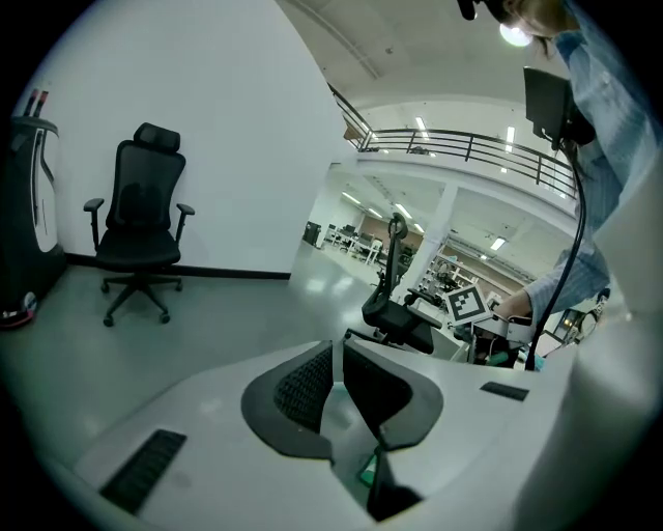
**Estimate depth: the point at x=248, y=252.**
~1.51 meters.

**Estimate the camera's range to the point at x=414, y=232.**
~4.85 meters.

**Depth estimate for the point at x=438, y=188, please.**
~2.50 meters.

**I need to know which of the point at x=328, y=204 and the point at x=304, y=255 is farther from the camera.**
The point at x=328, y=204.

